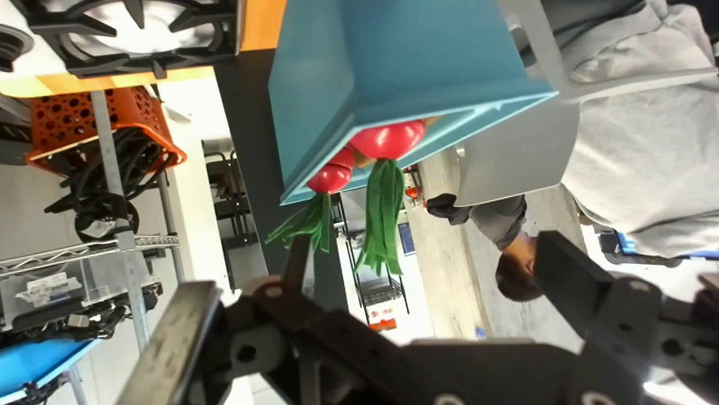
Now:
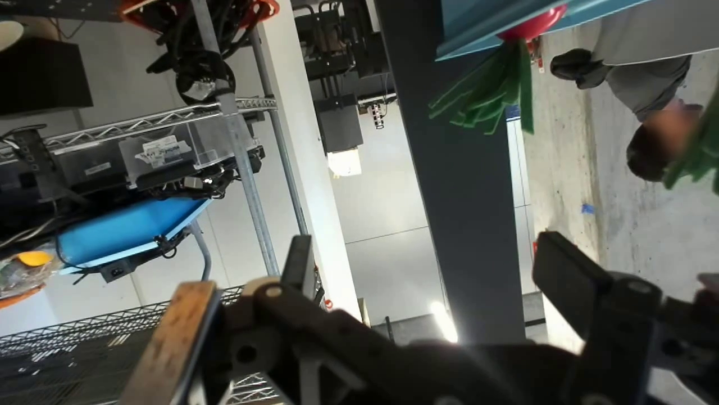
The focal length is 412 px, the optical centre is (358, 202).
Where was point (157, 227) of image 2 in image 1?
[27, 373]
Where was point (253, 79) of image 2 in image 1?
[157, 218]
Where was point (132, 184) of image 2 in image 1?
[7, 326]
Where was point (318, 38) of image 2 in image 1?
[229, 181]
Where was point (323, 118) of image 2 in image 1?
[231, 255]
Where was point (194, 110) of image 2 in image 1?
[90, 247]
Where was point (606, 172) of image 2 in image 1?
[488, 296]
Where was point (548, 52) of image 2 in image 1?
[428, 195]
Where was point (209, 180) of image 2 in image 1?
[97, 317]
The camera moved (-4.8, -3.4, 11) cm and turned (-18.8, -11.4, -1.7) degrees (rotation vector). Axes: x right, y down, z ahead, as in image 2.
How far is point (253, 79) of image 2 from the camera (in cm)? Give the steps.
In image 1: (157, 218)
Lens distortion: small
With the camera's turn undone = (157, 218) rotated by (18.8, 11.4, 1.7) degrees = (247, 78)
Parallax in x = 247 - 253 = -6 px, too small to triangulate
Estimated depth ≈ 155.0 cm
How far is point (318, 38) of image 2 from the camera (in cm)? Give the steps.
In image 1: (229, 181)
Lens distortion: small
With the camera's turn undone = (229, 181) rotated by (18.8, 11.4, 1.7) degrees = (312, 39)
Parallax in x = 312 - 318 = -6 px, too small to triangulate
Estimated depth ≈ 275.7 cm
